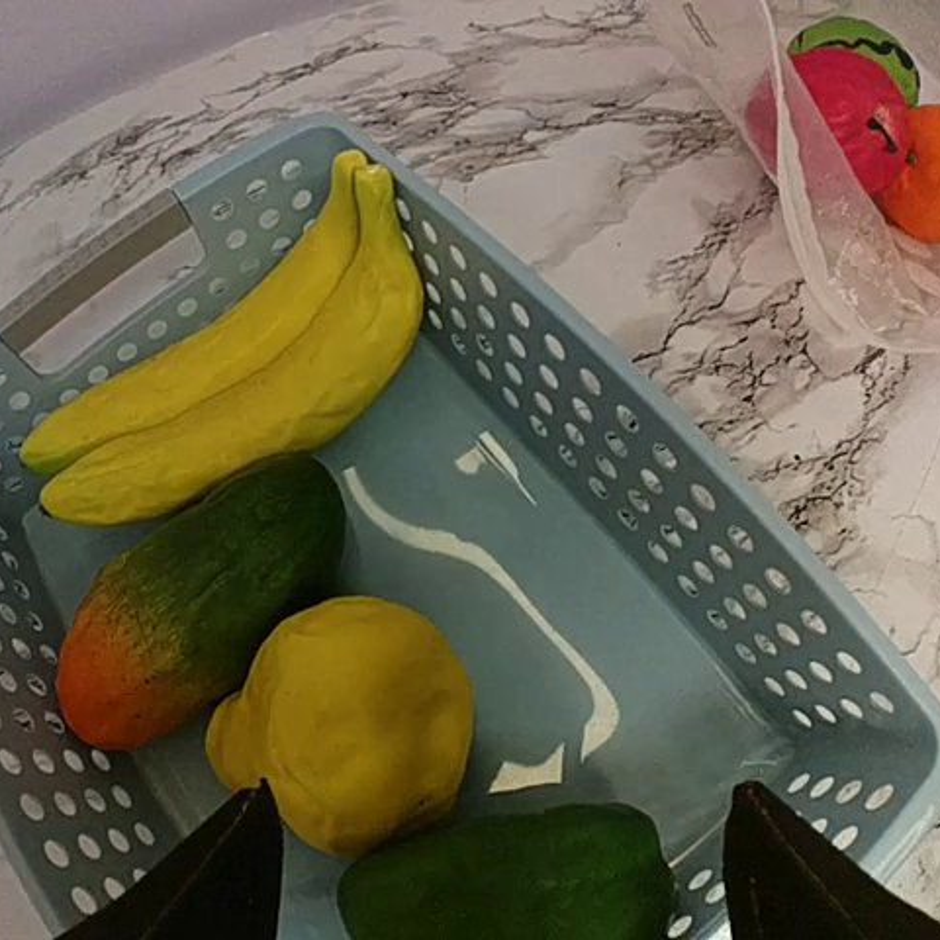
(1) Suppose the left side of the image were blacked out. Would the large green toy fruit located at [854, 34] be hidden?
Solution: no
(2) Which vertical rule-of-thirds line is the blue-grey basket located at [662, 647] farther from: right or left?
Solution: left
